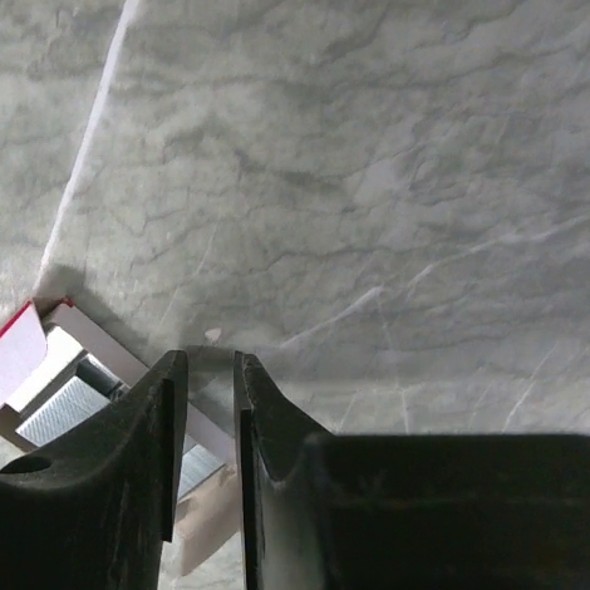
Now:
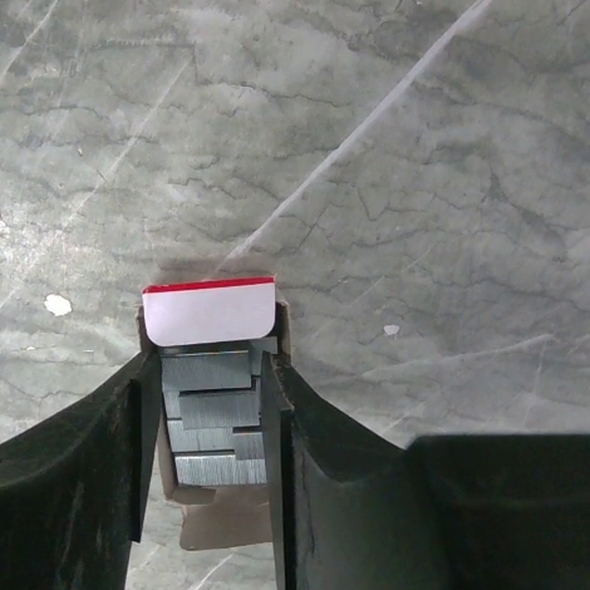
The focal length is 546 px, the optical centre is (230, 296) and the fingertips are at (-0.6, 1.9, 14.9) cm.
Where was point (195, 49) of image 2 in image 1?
out of view
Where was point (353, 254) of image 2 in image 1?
[137, 274]
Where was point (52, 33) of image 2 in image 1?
out of view
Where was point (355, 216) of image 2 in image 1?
[121, 237]
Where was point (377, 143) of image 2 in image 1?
[105, 160]
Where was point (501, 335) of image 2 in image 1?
[328, 304]
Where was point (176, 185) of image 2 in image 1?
out of view
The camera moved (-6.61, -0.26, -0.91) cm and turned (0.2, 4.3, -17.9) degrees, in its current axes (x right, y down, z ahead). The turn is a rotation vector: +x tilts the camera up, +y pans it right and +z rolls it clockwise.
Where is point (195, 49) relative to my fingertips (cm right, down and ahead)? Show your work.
Same point in image 1: out of view, so can't triangulate
Estimated depth ≈ 13.2 cm
Right of the camera = (x - centre x) · depth / focal length = (195 - 230) · 13.2 / 546 = -0.8 cm
Down from the camera = (y - centre y) · depth / focal length = (49 - 296) · 13.2 / 546 = -6.0 cm
From the fingertips = (right, down, depth) - fingertips = (-0.8, -6.0, 13.2) - (-0.6, 1.9, 14.9) = (-0.2, -7.9, -1.7) cm
Between the fingers? no
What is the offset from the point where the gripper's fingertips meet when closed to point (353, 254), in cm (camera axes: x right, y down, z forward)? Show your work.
Same point in image 1: (137, 274)
Lens distortion: small
Without the rotation = (137, 274) rotated by (-0.2, -4.3, 17.9) degrees = (106, 241)
Disparity in x = 106 - 353 = -247 px
Pixels from centre = 106 - 230 = -124 px
Depth = (focal length · move right - pixels from centre · move ahead) / disparity = (546 · (-6.61) - (-124) · (-0.91)) / (-247) = (-3609.06 - 112.84) / (-247) = -3721.9 / (-247) = 15.1 cm
Right of the camera = (x - centre x) · depth / focal length = (353 - 230) · 15.1 / 546 = 3.4 cm
Down from the camera = (y - centre y) · depth / focal length = (254 - 296) · 15.1 / 546 = -1.2 cm
From the fingertips = (right, down, depth) - fingertips = (3.4, -1.2, 15.1) - (-0.6, 1.9, 14.9) = (4.0, -3.1, 0.2) cm
Between the fingers? no
